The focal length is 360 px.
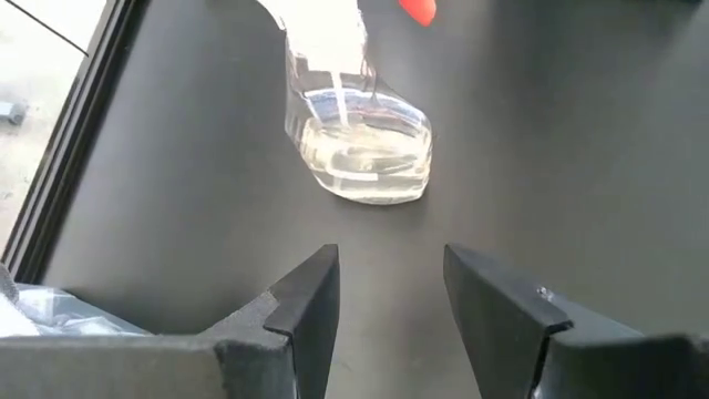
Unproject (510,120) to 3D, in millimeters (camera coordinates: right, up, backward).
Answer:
(154, 84, -360)

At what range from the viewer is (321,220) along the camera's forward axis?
0.358 meters

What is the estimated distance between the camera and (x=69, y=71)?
65.30 inches

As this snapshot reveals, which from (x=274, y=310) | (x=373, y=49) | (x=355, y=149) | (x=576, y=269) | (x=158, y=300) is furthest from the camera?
(x=373, y=49)

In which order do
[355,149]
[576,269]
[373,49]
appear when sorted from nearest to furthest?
1. [355,149]
2. [576,269]
3. [373,49]

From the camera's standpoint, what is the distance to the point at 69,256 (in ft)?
1.264

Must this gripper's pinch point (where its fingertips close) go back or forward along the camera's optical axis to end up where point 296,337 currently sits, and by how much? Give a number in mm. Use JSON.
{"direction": "back", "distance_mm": 47}

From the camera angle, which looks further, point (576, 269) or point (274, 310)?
point (576, 269)

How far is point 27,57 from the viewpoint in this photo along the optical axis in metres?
1.729

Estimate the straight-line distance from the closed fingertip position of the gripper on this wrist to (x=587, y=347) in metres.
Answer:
0.064

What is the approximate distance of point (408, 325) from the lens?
1.039 feet

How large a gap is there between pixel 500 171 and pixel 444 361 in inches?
7.18

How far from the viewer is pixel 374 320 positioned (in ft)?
1.056

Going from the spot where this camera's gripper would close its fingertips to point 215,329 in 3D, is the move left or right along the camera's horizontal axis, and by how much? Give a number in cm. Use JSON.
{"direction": "left", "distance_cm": 3.4}

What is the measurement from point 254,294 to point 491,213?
23.8 cm

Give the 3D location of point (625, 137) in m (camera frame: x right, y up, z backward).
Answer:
(0.254, 0.062, -0.337)

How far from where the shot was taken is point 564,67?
0.368 meters

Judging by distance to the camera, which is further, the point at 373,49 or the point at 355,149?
the point at 373,49

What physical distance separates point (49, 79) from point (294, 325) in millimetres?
2231

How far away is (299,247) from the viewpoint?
35.3 centimetres

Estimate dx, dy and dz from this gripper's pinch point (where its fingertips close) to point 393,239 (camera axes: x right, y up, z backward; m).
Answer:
(0.024, -0.016, -0.231)

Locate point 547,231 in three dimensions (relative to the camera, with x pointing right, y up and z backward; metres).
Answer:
(0.172, -0.025, -0.323)

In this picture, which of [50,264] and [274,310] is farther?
[50,264]

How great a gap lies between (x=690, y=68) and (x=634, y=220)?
17.0 centimetres

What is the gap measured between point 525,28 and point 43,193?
1.841 ft

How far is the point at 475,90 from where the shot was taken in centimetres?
37.5

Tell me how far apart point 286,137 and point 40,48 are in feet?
6.914
